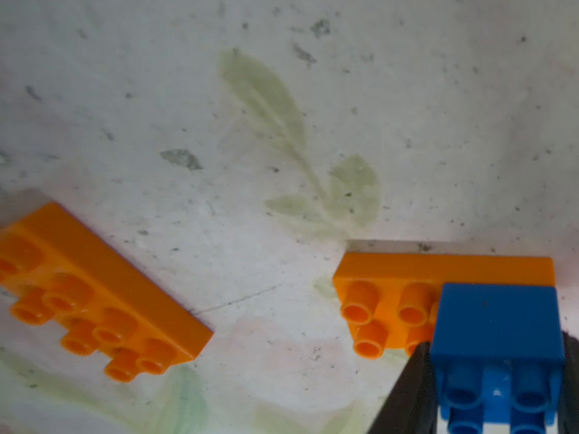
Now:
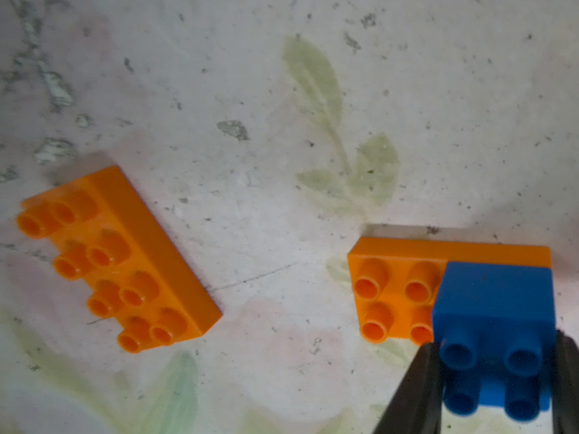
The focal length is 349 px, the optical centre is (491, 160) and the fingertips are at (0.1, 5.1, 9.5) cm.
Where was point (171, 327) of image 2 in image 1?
[158, 358]
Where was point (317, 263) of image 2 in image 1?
[304, 283]
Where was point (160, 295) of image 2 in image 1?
[139, 329]
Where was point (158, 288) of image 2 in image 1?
[135, 322]
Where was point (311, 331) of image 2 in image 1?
[309, 342]
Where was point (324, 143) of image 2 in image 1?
[290, 168]
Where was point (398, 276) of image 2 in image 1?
[390, 297]
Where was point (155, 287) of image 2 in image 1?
[132, 321]
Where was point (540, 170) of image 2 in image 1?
[540, 184]
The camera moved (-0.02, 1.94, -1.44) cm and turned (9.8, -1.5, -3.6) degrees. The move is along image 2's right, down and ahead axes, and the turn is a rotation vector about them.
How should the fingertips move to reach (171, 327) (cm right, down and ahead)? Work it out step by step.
Same point in image 1: (158, 358)
Lens distortion: small
Corrected for the turn = (158, 358) rotated by (-9.8, 1.5, 3.6) degrees = (123, 415)
Disparity in y = 415 - 327 = 88 px
Pixels from centre = 415 - 160 = 255 px
Depth = (focal length * move down - pixels from centre * move ahead) / disparity = (349 * 1.94 - 255 * (-1.44)) / 88 = (677.06 - (-367.2)) / 88 = 1044.26 / 88 = 11.9 cm
Right of the camera: about -11.0 cm
Down from the camera: about 5.3 cm
From the fingertips = (right, down, depth) - fingertips = (-11.0, 5.3, 11.9) - (0.1, 5.1, 9.5) = (-11.1, 0.2, 2.4) cm
If I closed now, would that point be between the fingertips? no
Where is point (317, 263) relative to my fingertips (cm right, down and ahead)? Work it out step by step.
Same point in image 1: (304, 283)
Lens distortion: small
Corrected for the turn = (304, 283) rotated by (-9.8, 1.5, 3.6) degrees = (292, 340)
Disparity in y = 340 - 263 = 77 px
Pixels from centre = 340 - 160 = 180 px
Depth = (focal length * move down - pixels from centre * move ahead) / disparity = (349 * 1.94 - 180 * (-1.44)) / 77 = (677.06 - (-259.2)) / 77 = 936.26 / 77 = 12.2 cm
Right of the camera: about -6.1 cm
Down from the camera: about 3.4 cm
From the fingertips = (right, down, depth) - fingertips = (-6.1, 3.4, 12.2) - (0.1, 5.1, 9.5) = (-6.2, -1.7, 2.7) cm
If I closed now, would that point be between the fingertips? no
